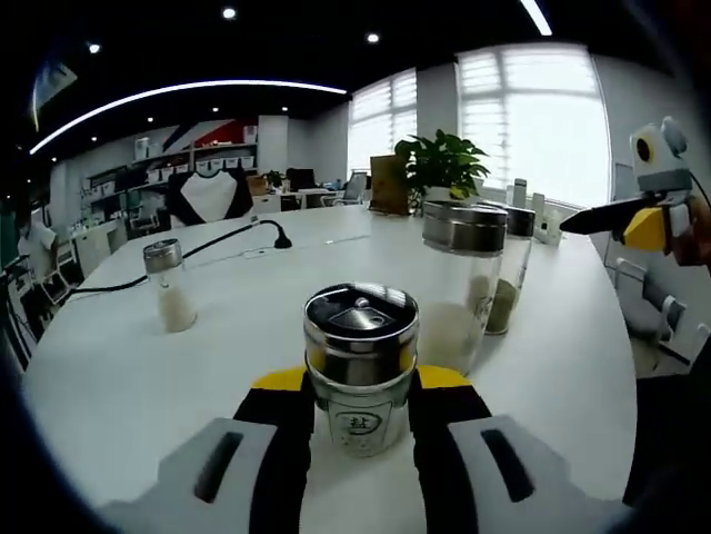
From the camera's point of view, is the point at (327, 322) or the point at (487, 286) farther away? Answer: the point at (487, 286)
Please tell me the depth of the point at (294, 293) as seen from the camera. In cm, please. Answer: 27.7 cm
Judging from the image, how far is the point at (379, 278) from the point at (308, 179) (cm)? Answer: 316.8 cm
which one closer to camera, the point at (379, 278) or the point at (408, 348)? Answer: the point at (408, 348)
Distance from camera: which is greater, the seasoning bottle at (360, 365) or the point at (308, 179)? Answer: the point at (308, 179)
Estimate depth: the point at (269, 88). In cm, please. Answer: 325.8 cm
